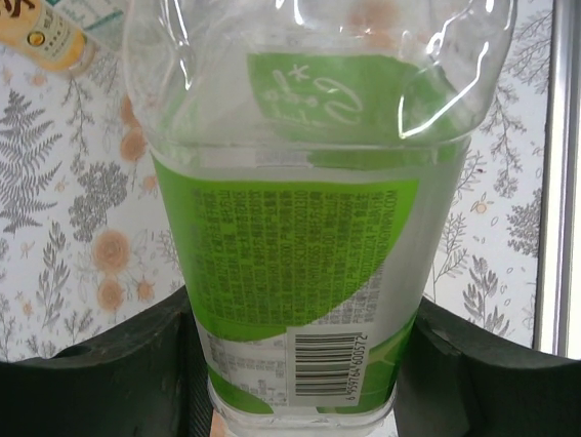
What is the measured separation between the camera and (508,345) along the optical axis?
0.257 ft

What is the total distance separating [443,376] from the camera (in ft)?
0.250

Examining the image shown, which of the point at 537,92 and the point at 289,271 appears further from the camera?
the point at 537,92

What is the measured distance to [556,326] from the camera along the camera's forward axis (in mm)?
298

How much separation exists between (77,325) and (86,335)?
15 millimetres

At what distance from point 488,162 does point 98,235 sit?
36.6 centimetres

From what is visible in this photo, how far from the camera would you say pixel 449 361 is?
0.073m

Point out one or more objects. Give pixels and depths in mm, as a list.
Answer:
- white-labelled bottle (82, 0): 307 mm
- green-labelled bottle (302, 256): 66 mm
- amber bottle (26, 26): 354 mm

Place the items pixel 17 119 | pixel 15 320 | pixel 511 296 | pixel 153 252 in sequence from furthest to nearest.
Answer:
pixel 17 119, pixel 15 320, pixel 153 252, pixel 511 296

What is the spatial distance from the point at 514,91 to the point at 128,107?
35.8 centimetres

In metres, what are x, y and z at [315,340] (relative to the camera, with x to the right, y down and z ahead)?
(0.005, 0.024, 0.080)

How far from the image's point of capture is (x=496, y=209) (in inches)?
12.51

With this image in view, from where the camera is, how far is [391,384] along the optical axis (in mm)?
100

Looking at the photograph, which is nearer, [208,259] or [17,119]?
[208,259]

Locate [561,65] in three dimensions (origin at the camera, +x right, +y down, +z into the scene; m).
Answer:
(0.219, -0.124, 0.319)

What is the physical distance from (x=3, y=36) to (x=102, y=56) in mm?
90

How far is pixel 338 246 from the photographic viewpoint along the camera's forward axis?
65mm

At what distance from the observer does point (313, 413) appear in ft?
0.330
